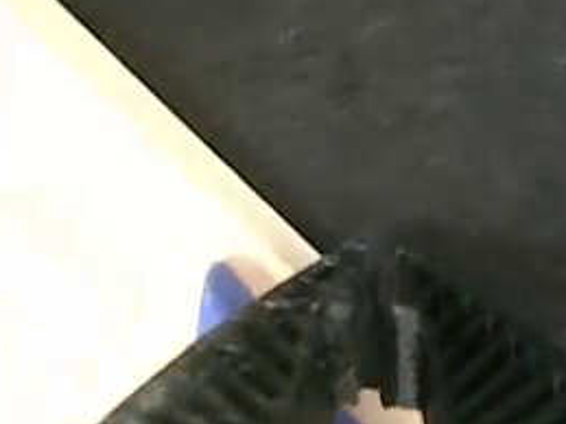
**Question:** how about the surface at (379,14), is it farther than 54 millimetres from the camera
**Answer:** Yes

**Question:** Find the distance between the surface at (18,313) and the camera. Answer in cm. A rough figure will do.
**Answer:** That's 14 centimetres.

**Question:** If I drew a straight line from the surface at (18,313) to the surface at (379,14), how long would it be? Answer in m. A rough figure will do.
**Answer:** Close to 0.06 metres.

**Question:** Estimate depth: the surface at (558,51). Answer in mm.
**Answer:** The surface at (558,51) sits about 116 millimetres away.

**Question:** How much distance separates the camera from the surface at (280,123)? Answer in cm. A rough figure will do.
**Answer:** Around 12 centimetres.

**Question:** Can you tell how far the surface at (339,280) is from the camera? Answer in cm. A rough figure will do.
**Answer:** 12 centimetres.

